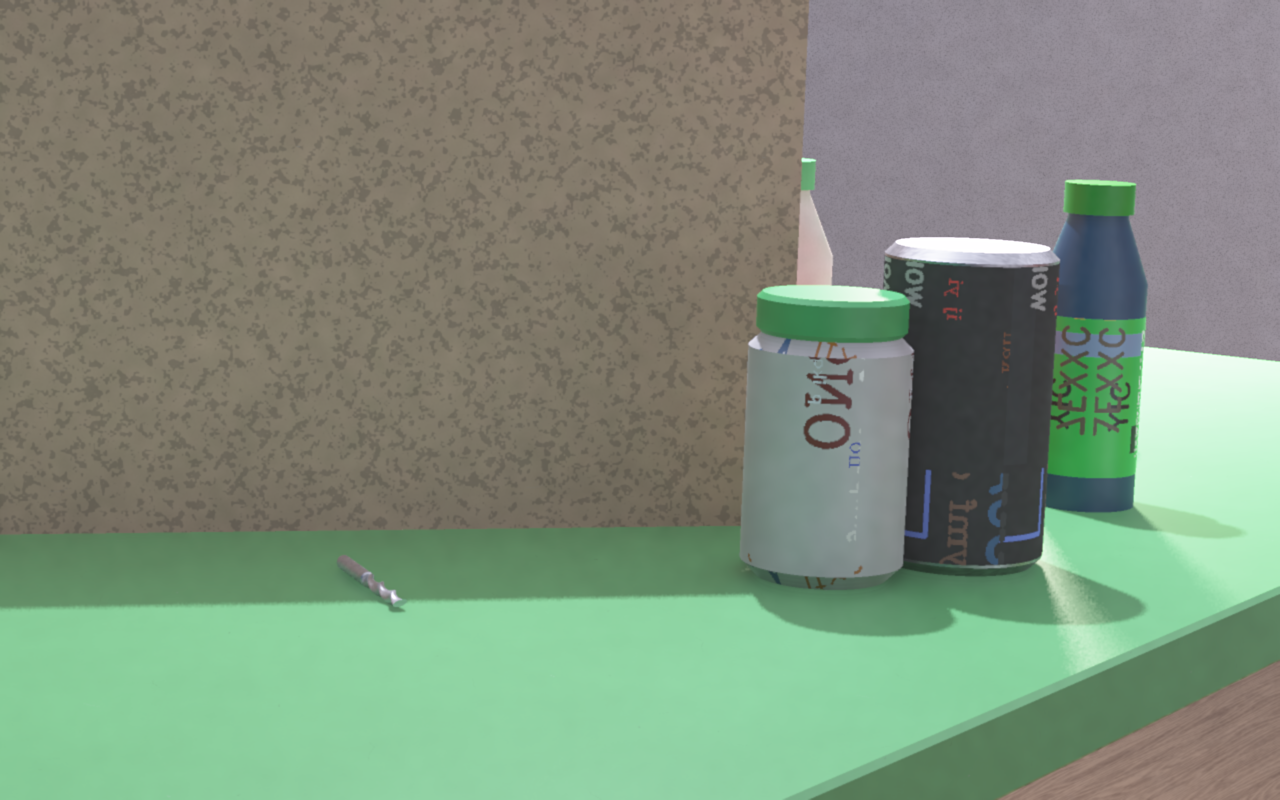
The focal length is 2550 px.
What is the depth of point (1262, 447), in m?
1.28
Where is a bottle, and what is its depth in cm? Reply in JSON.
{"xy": [1097, 352], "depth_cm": 108.1}
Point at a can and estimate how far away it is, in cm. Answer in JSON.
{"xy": [977, 400], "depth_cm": 94.2}
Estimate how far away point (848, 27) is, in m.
5.76
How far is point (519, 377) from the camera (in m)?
1.01
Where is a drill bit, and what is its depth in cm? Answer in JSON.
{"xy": [369, 580], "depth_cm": 89.5}
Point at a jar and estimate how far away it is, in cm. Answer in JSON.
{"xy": [826, 437], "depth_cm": 91.0}
